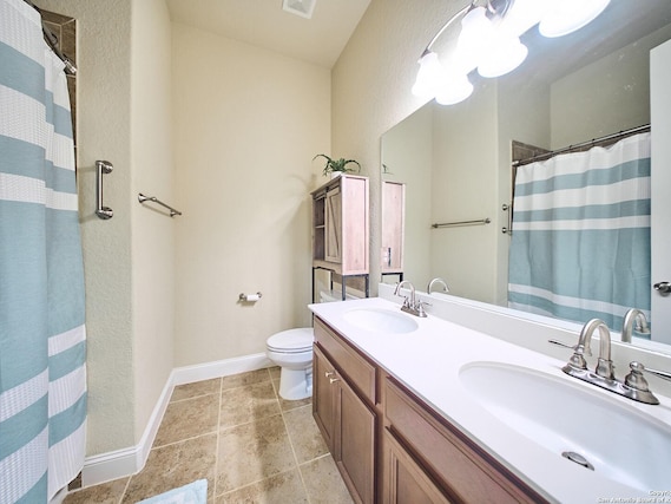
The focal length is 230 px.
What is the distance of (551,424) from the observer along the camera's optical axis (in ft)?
2.06

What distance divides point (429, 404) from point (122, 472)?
4.89 feet

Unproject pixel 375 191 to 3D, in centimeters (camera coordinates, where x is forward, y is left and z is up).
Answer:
(161, -26, 42)

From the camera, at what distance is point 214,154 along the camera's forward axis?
1.81 metres

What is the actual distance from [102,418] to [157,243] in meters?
0.89

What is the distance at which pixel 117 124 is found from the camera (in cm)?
96

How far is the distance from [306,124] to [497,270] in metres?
1.97

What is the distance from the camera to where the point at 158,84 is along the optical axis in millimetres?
1361

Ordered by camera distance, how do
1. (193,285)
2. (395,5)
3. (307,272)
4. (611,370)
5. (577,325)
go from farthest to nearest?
1. (307,272)
2. (193,285)
3. (395,5)
4. (577,325)
5. (611,370)

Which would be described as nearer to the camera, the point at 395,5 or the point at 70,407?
the point at 70,407

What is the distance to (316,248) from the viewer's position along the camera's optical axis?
2.08 meters

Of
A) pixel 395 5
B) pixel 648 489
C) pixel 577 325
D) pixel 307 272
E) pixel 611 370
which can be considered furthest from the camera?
pixel 307 272

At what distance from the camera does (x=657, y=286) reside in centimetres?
65

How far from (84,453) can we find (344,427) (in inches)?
45.6

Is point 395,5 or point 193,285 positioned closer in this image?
point 395,5

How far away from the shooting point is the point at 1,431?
0.58 m

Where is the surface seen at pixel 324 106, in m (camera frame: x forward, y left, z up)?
(2.23, 0.13, 1.41)

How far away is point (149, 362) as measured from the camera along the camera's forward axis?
120 cm

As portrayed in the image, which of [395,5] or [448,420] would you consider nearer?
[448,420]

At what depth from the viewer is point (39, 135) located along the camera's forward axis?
0.67m

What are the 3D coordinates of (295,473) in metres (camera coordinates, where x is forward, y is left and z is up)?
(1.10, 0.21, -1.07)

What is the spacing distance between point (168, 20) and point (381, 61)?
1581 mm

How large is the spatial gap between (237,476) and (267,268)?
134cm
